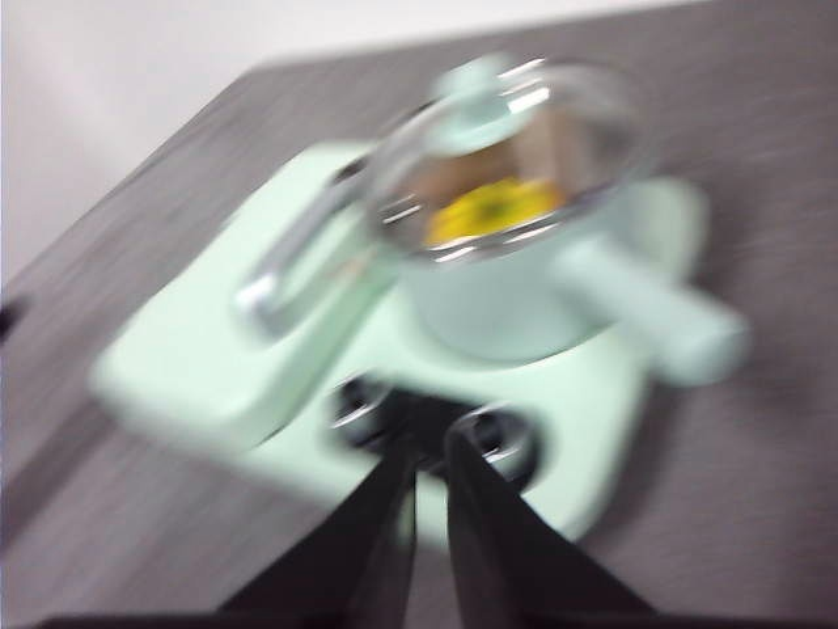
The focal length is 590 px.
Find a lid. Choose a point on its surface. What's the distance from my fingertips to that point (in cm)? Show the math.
Where the fingertips would meet: at (434, 454), depth ≈ 12.3 cm
Lid: at (455, 199), depth ≈ 36.4 cm
Ahead = object depth - fingertip depth = 36.4 - 12.3 = 24.1 cm
Right of the fingertips ≈ 1.5 cm
Down from the fingertips ≈ -9.9 cm
Total distance = sqrt(ahead^2 + right^2 + down^2) = sqrt(24.1^2 + 1.5^2 + (-9.9)^2) = 26.1 cm
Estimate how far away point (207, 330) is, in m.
0.395
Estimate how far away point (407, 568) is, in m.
0.107
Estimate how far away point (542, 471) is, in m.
0.280
